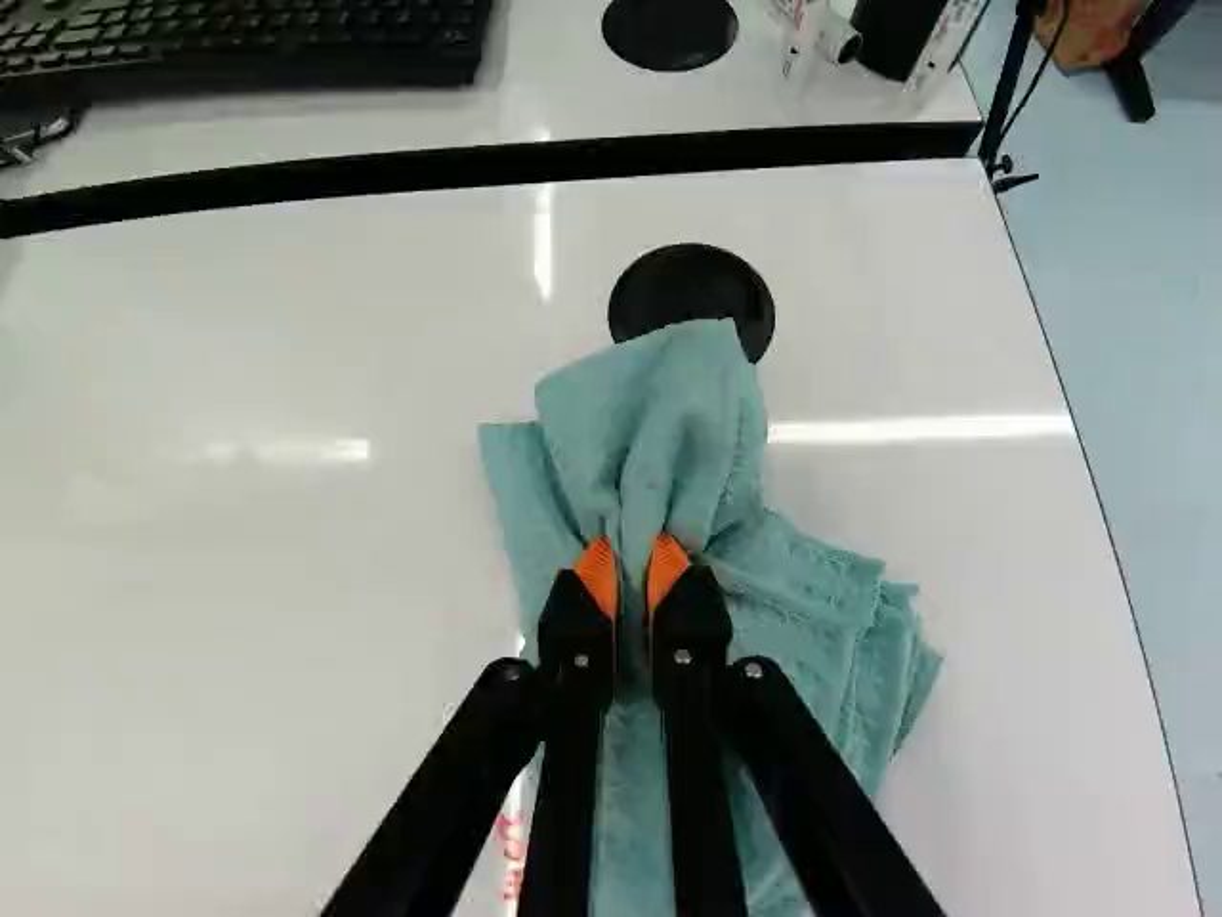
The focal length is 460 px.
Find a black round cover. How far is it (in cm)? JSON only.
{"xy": [692, 298], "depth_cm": 25.0}
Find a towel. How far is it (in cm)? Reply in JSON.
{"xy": [676, 430], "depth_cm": 15.6}
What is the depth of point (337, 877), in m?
0.183
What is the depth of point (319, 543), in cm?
22.0
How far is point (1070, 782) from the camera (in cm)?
18.8
